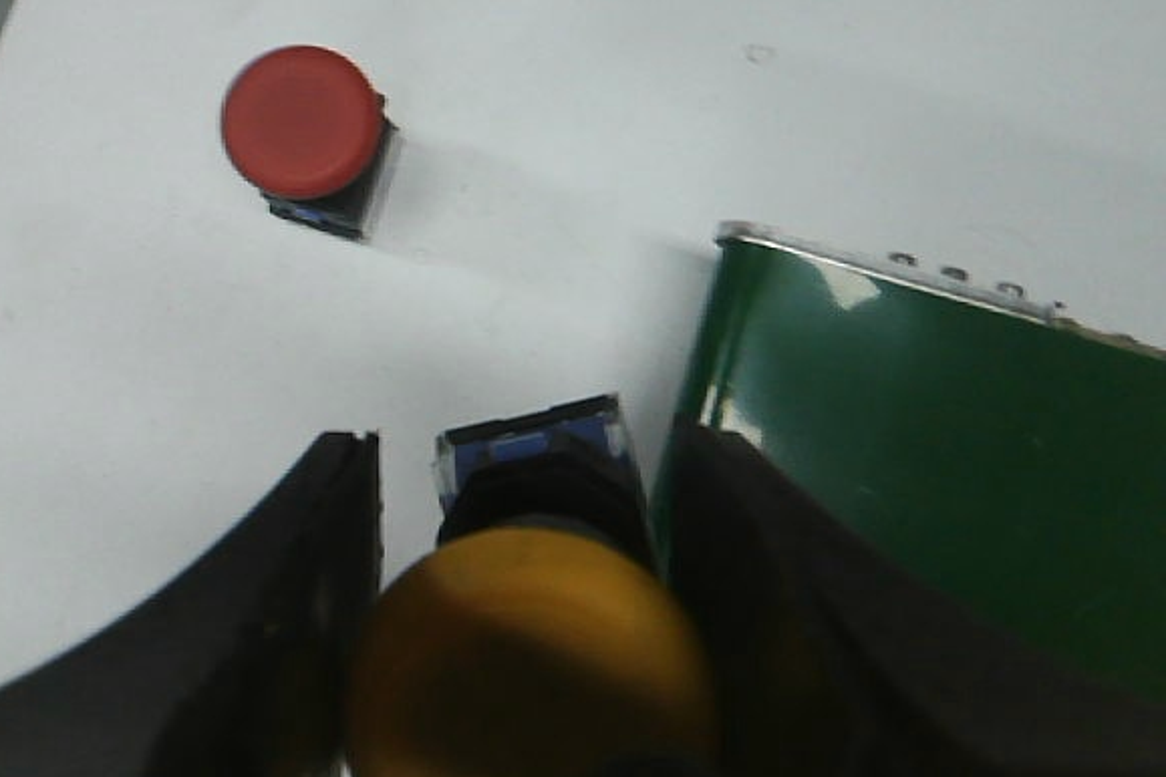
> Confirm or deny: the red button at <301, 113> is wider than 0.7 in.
yes
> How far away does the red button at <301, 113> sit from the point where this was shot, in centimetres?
Around 24.1 cm.
